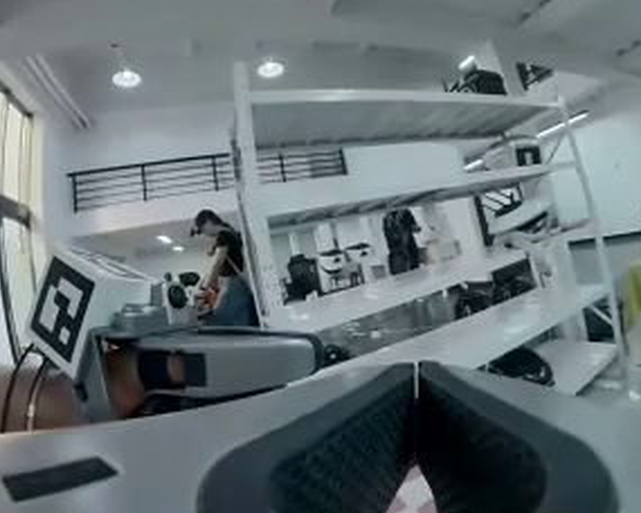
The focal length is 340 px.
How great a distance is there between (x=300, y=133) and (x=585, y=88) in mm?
4698

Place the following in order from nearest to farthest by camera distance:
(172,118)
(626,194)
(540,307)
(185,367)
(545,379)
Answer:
(185,367), (545,379), (540,307), (626,194), (172,118)

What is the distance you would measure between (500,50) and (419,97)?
5.267ft

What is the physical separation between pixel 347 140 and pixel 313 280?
17.326ft

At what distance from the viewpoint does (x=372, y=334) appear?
384.1 centimetres

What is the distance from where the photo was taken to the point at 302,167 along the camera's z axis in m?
7.741

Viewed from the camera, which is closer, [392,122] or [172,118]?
[392,122]

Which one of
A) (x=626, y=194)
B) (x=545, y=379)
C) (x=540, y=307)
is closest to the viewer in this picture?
(x=545, y=379)

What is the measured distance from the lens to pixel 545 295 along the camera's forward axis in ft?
6.457

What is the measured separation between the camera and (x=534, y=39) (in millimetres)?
2359

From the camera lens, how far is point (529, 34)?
88.89 inches

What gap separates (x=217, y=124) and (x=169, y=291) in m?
7.739

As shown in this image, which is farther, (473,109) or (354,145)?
(354,145)

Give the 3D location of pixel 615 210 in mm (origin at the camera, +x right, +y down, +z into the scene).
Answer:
(4645, -600, 4082)

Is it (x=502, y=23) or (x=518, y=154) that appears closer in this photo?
(x=518, y=154)

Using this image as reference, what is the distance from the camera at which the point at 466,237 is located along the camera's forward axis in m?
4.415

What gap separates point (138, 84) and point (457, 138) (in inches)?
250.41

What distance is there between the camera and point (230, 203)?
729.1cm

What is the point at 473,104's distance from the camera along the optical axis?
1.530m

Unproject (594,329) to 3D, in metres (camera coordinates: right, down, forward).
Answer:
(2.122, 0.678, 2.152)

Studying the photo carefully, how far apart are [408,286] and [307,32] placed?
1.721m

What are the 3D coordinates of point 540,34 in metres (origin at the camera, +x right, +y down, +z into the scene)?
(1.901, -1.991, 2.206)

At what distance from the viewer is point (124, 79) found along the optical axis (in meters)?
5.716
